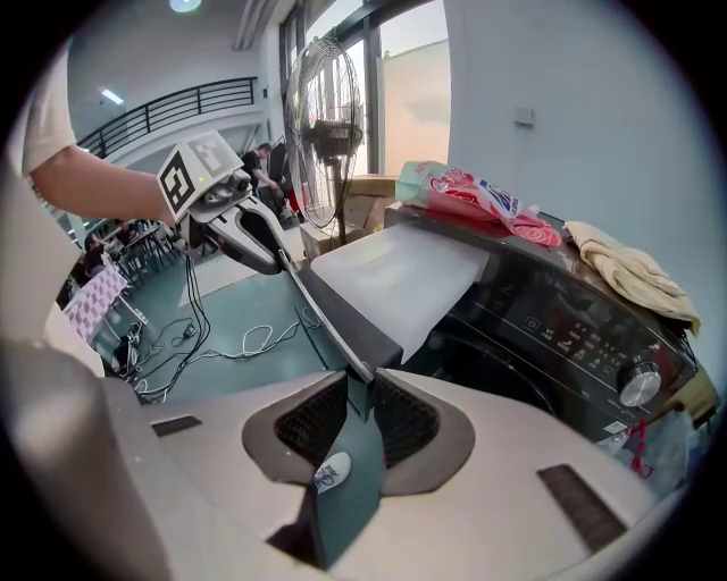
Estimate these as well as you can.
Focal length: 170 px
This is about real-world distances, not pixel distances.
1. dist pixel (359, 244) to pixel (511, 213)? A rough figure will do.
251 mm
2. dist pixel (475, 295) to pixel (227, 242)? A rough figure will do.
334 mm
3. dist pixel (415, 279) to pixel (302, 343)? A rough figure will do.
1036 mm
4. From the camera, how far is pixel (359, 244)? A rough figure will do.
250 mm
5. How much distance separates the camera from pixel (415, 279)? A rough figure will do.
174 mm
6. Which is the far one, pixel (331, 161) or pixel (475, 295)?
pixel (331, 161)
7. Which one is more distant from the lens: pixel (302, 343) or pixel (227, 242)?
pixel (302, 343)
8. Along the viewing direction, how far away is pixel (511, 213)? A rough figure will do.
211 mm
